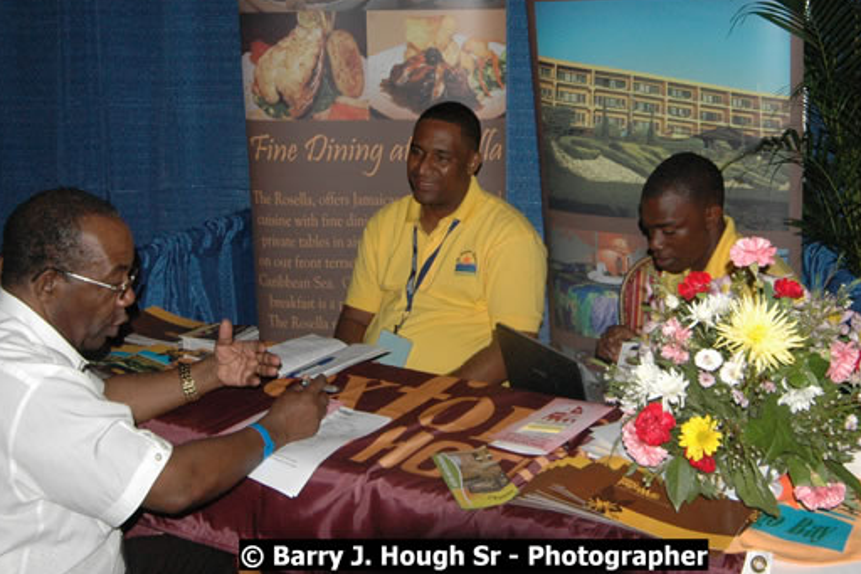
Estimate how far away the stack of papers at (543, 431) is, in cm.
215.8
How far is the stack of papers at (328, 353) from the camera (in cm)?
267.6
